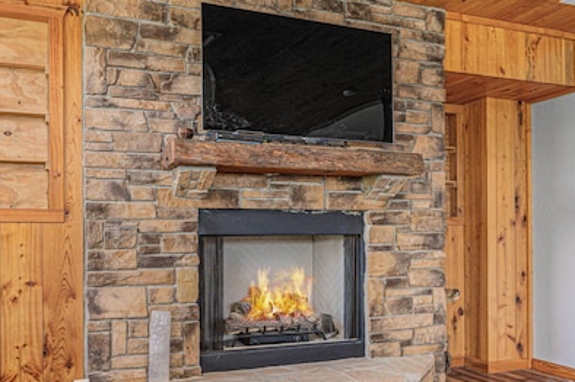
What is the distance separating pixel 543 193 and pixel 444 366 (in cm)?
182

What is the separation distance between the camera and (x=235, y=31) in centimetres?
323

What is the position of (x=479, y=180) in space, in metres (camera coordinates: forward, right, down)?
(4.75, 1.53, -0.08)

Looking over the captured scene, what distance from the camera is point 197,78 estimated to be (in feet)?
10.6

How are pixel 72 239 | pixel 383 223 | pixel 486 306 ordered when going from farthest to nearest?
1. pixel 486 306
2. pixel 383 223
3. pixel 72 239

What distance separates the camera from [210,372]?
10.4 ft

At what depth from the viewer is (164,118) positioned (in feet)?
10.3

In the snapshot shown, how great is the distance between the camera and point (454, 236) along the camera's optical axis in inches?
193

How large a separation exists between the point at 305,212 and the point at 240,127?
2.06ft

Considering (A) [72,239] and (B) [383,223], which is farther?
(B) [383,223]

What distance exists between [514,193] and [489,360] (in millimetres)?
1350

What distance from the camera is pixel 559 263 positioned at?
453 cm

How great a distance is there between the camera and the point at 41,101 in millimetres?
3191

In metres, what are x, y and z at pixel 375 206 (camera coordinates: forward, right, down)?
(3.59, 0.53, 0.10)

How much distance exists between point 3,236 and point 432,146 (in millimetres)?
2535

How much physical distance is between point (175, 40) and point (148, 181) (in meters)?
0.76

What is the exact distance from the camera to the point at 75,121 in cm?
301

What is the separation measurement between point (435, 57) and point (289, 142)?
47.8 inches

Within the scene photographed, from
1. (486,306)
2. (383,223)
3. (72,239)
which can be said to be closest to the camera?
(72,239)

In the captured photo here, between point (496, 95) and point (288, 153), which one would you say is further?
point (496, 95)

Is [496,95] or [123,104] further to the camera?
[496,95]

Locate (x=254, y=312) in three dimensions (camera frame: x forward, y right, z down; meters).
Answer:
(3.52, -0.20, 0.73)

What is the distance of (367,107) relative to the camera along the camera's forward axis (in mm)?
3531
